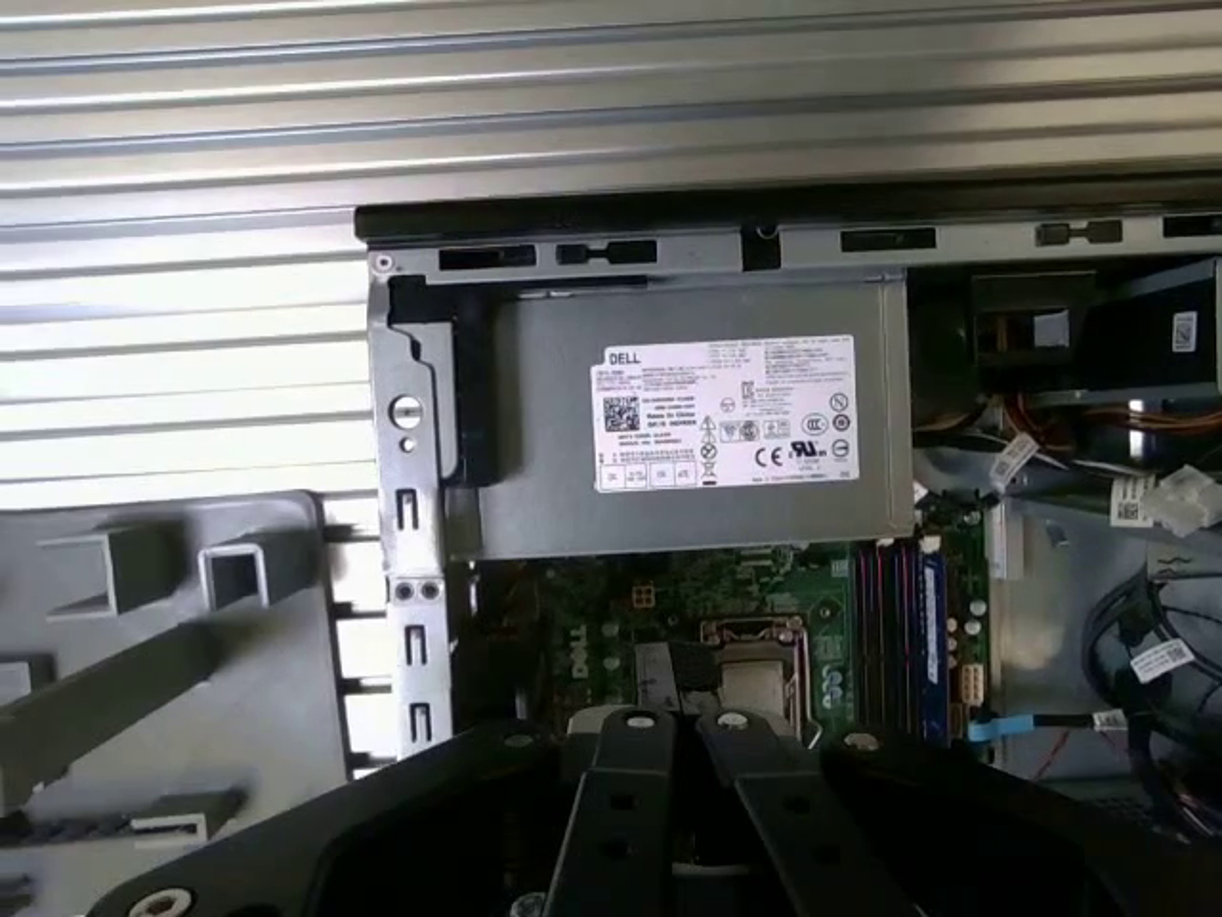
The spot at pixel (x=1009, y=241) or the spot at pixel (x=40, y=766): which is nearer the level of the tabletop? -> spot at pixel (x=40, y=766)
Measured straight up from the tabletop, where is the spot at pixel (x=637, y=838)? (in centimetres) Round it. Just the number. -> 29
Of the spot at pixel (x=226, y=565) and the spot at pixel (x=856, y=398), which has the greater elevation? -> spot at pixel (x=856, y=398)
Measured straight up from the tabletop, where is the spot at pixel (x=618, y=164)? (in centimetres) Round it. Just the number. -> 0
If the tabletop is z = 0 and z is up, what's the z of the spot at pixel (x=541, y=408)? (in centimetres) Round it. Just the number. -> 15
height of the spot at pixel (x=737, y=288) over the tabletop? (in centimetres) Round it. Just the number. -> 15
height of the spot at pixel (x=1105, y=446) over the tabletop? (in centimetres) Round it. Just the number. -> 0
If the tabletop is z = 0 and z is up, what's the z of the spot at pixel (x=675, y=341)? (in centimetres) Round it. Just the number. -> 15
